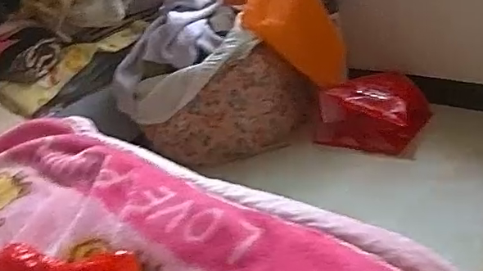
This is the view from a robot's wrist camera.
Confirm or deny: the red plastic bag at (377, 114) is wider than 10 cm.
yes
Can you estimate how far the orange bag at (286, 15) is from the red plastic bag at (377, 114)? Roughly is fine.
41 cm
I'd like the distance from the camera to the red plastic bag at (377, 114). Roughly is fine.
148 cm
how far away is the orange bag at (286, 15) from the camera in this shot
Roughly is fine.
147 cm
